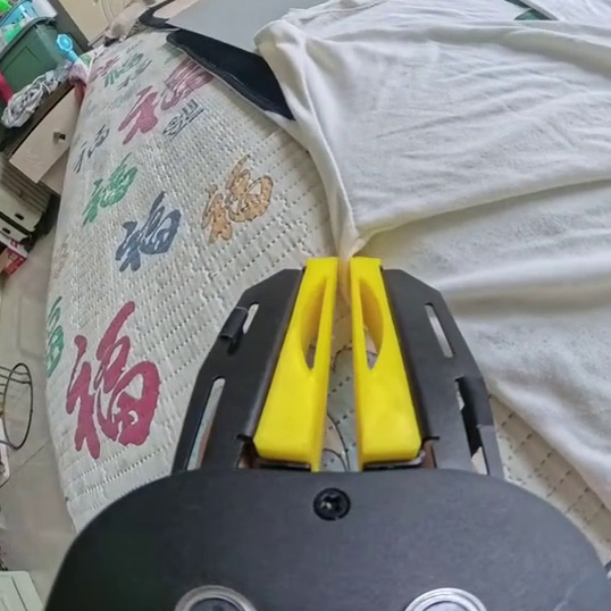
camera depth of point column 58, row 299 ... 36.1cm
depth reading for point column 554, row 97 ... 16.6cm
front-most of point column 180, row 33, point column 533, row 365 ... Point column 533, row 365
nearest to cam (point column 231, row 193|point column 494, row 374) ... Point column 494, row 374
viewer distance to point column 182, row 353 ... 24.5cm
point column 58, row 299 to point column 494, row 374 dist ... 48.2cm
